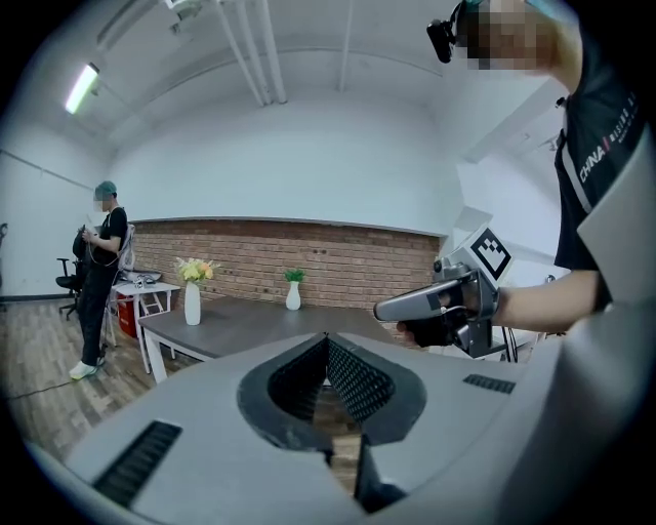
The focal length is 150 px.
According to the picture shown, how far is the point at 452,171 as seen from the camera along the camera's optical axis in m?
1.09

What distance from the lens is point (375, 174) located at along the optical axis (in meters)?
1.20

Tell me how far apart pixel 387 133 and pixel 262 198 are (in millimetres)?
1362

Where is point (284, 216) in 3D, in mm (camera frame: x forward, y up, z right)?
(1160, 338, -329)

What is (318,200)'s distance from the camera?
1171 millimetres

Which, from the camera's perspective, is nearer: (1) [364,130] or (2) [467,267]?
(2) [467,267]

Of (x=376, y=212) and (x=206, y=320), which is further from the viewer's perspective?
(x=376, y=212)

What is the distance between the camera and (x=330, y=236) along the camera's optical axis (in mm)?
1300

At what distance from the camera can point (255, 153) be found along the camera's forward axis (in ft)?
3.90

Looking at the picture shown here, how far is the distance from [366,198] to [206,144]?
5.910 ft

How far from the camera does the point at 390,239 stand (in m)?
1.31

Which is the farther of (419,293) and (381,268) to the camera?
(381,268)

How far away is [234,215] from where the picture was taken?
1.15 m

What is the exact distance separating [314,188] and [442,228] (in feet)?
3.86

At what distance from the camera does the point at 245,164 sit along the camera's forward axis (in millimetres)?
1181

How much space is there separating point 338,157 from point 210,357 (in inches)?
61.07

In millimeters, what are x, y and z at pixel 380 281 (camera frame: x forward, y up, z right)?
(1283, -184, 465)

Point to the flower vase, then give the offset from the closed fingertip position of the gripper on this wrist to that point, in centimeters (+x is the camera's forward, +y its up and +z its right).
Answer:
[192,304], offset (46.7, -15.3, -63.8)
